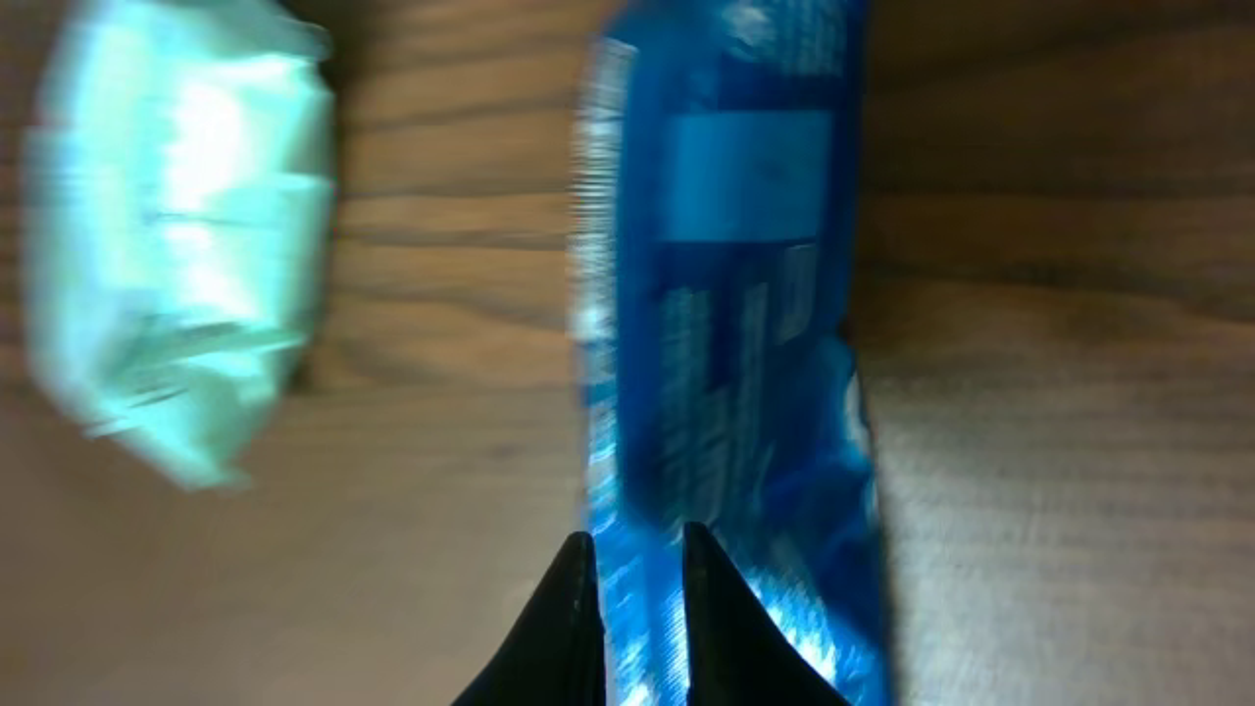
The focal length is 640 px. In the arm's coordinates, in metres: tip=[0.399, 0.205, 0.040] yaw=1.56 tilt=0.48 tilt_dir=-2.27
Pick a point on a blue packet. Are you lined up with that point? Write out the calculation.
Blue packet: pixel (716, 128)
Where the gripper would land: (627, 575)
Gap right in the image ≈ 0.010 m
Gap up in the image ≈ 0.066 m
Image right, in the arm's axes = (cos(yaw), sin(yaw)) = (cos(1.56), sin(1.56)) = (0.011, 1.000)
Image up, in the arm's axes = (-sin(yaw), cos(yaw)) = (-1.000, 0.011)
Move = gap right * image right + gap up * image up = 0.010 * (0.011, 1.000) + 0.066 * (-1.000, 0.011) = (-0.066, 0.011) m
Goal = tip + move = (0.399, 0.205) + (-0.066, 0.011) = (0.333, 0.216) m
Distance to move = sqrt((-0.066)^2 + 0.011^2) = 0.067 m
Lined up (within 0.02 m)? 0.067 >= 0.02, so no
